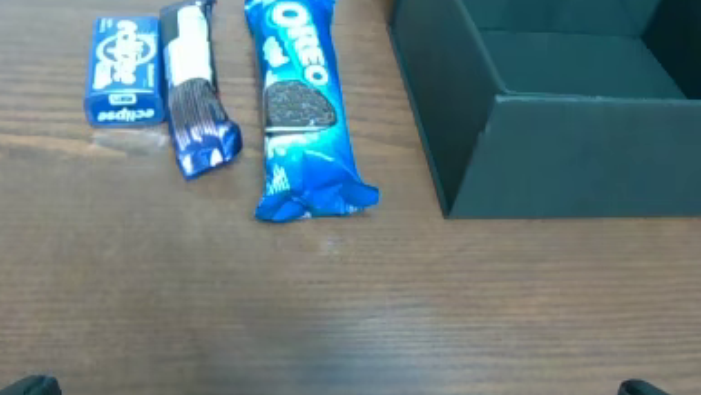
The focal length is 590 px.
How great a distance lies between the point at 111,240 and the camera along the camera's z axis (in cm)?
26.6

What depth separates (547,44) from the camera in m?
0.428

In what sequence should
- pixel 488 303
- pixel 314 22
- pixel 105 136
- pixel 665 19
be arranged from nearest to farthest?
pixel 488 303 → pixel 105 136 → pixel 314 22 → pixel 665 19

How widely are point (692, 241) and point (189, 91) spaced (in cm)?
27.6

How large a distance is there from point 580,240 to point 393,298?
4.29 inches

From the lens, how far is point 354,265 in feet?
0.903

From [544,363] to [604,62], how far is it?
0.842ft

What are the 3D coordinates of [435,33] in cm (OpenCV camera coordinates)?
(4.6, -8.9, 32.2)

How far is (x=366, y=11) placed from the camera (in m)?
0.429

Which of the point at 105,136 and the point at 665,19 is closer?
the point at 105,136

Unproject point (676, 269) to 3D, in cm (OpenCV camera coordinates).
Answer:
(16.5, 3.6, 30.1)

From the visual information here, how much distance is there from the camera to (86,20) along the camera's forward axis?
1.241ft

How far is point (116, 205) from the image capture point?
0.279m

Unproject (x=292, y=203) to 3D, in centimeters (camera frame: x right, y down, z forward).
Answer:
(-2.7, 0.3, 27.1)

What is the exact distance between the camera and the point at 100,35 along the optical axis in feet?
1.089

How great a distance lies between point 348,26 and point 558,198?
198 mm

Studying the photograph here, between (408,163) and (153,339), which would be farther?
(408,163)

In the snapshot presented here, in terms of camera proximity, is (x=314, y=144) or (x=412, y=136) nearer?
(x=314, y=144)

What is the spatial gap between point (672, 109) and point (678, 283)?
0.091m

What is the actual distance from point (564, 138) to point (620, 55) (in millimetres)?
210

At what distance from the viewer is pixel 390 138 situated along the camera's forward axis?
338mm

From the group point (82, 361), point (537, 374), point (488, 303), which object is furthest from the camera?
point (488, 303)

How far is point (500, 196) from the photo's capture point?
29.1cm
